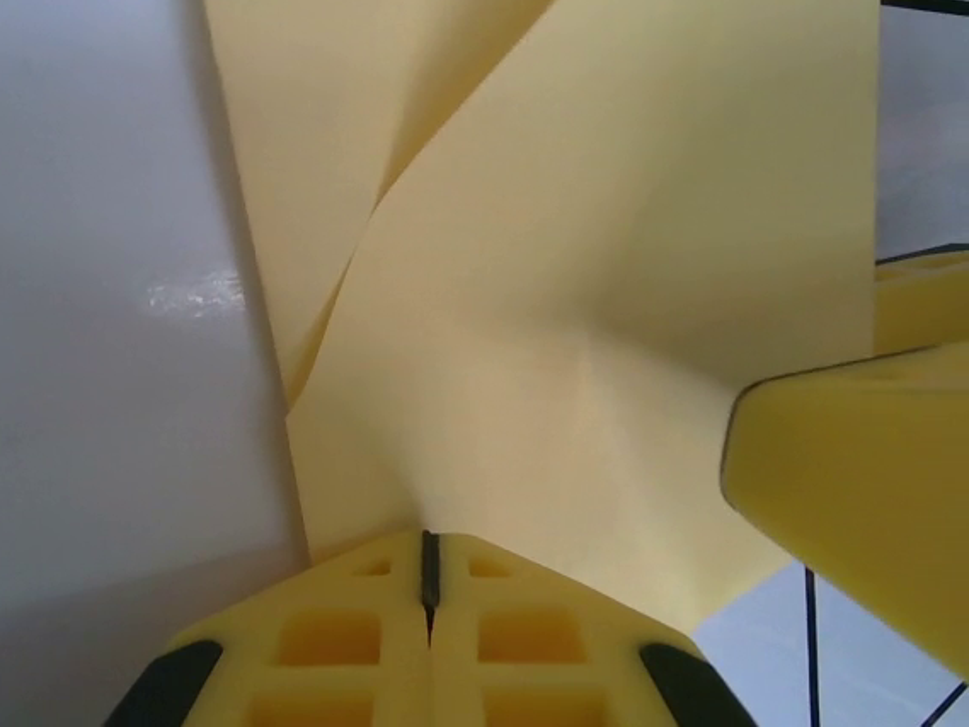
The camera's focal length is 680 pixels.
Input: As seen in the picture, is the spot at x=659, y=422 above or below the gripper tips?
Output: The spot at x=659, y=422 appears above the gripper tips in the picture.
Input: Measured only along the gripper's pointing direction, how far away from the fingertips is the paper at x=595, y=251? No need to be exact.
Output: Along the gripper's pointing direction, the paper at x=595, y=251 lies ahead of the fingertips by 4cm.
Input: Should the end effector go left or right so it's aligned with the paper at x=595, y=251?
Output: To grasp the paper at x=595, y=251, the jaws have to slide right.
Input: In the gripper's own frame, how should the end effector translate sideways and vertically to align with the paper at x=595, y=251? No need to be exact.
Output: To center the paper at x=595, y=251 on the tool axis, the gripper moves 3cm to the right and 3cm up.
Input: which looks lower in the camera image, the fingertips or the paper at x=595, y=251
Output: The fingertips are lower in the camera image.
